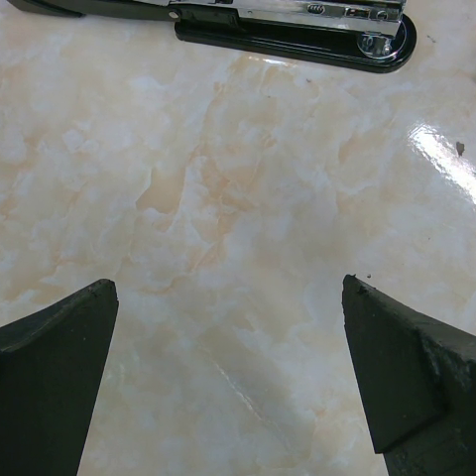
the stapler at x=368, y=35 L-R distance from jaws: Right by 8.3 centimeters
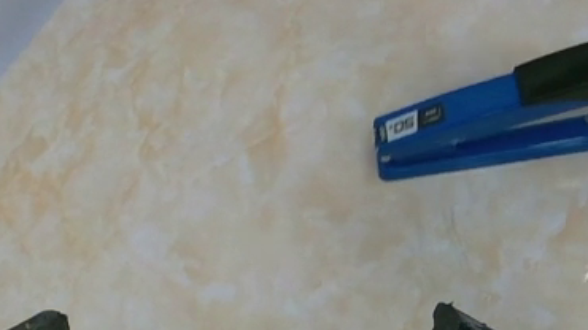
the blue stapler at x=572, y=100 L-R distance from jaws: Right by 16.6 centimeters
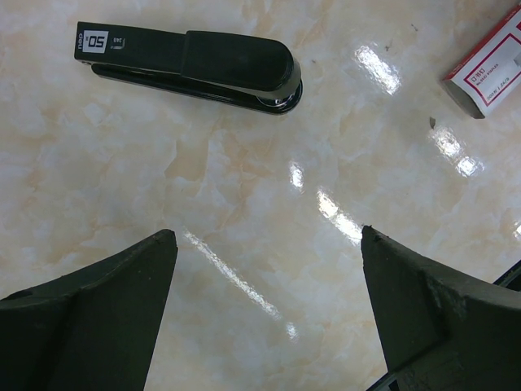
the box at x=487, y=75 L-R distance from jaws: Right by 15.1 centimeters
